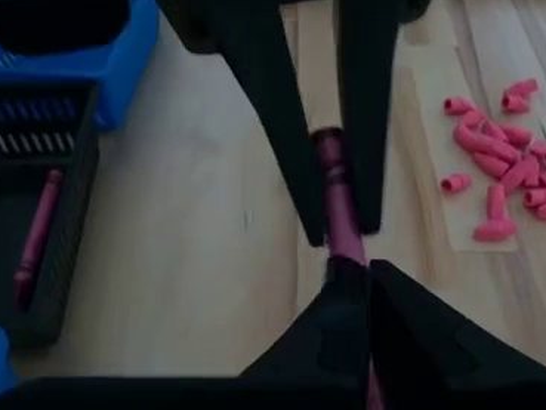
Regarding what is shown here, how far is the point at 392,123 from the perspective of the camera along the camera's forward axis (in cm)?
34.5

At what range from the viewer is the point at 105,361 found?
250 millimetres

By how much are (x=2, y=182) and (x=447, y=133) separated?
0.298 meters

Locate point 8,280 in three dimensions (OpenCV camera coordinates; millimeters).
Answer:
(-142, 41, 278)

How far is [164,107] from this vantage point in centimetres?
36.1

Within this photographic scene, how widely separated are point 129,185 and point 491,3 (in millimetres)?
373

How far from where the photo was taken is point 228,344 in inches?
9.97

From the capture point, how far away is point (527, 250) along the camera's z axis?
0.279 metres

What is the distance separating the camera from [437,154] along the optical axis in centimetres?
32.6

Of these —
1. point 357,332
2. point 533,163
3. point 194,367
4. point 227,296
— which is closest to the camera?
point 357,332

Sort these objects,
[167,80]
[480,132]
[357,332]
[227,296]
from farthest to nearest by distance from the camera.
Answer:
[167,80], [480,132], [227,296], [357,332]

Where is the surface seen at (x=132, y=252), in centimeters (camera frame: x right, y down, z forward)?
(-8.0, 2.7, 28.9)

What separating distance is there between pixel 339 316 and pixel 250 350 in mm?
185

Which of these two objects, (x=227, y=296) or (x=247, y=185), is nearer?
(x=227, y=296)

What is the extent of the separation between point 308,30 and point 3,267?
0.951 feet

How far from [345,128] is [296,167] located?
15 millimetres

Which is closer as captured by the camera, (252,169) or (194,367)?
(194,367)

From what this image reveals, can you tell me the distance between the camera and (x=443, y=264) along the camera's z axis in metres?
0.276

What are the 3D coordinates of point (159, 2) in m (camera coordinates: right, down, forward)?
(-0.029, -0.052, 0.126)

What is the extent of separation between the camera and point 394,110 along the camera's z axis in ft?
1.162

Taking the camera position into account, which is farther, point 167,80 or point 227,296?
point 167,80

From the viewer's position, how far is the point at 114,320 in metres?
0.264

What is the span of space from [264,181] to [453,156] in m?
0.132
